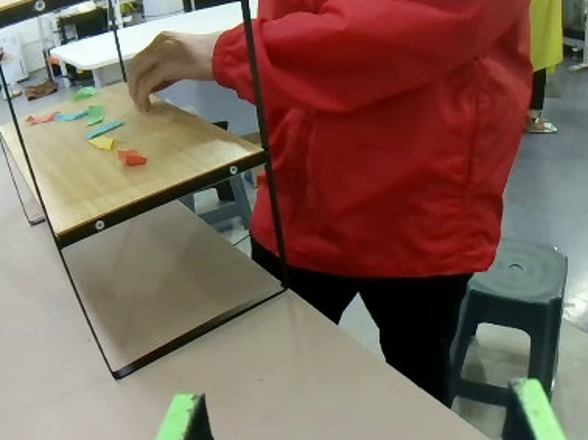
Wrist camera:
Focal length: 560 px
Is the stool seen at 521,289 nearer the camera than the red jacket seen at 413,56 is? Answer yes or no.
No.
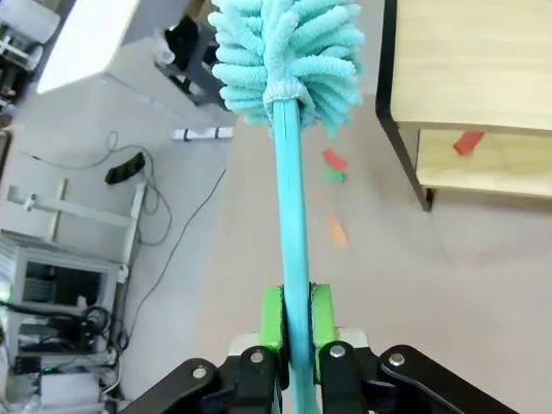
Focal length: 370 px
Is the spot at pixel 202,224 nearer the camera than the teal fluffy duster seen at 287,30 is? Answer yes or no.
No.
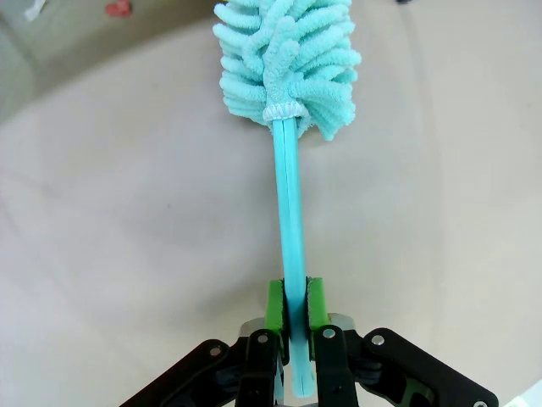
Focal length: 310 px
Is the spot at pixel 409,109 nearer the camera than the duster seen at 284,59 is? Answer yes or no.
No.
